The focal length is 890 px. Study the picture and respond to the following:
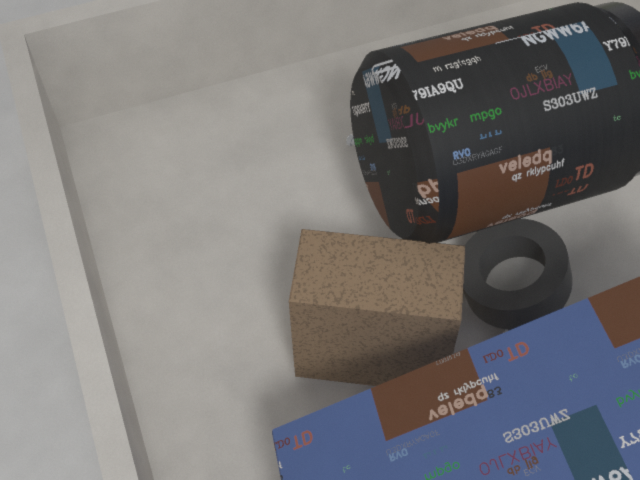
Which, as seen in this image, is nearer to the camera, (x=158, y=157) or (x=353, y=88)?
(x=353, y=88)

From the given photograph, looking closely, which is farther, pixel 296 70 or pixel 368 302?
pixel 296 70

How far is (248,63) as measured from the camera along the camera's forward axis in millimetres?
531

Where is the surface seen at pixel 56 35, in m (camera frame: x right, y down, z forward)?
(-0.138, -0.107, 0.466)

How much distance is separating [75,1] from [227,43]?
0.444 ft

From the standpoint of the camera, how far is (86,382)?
1.142 feet

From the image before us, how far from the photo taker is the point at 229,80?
1.760 ft

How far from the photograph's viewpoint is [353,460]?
0.320m

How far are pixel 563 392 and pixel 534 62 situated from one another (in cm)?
13.7

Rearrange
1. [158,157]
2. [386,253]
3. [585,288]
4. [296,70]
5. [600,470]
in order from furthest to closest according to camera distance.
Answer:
[296,70] → [158,157] → [585,288] → [386,253] → [600,470]

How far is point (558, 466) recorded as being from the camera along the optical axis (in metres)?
0.289

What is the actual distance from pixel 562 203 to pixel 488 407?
0.397 feet

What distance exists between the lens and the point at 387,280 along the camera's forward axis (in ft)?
1.214

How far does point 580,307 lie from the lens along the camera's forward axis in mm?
319

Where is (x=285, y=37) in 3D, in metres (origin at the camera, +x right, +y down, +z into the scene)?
(-0.020, -0.120, 0.524)

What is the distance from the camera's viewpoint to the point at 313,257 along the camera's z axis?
14.84 inches

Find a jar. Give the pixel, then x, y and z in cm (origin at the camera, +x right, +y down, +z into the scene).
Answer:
[499, 119], at (7.1, -4.8, 35.3)

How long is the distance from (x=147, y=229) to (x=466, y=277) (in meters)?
0.172
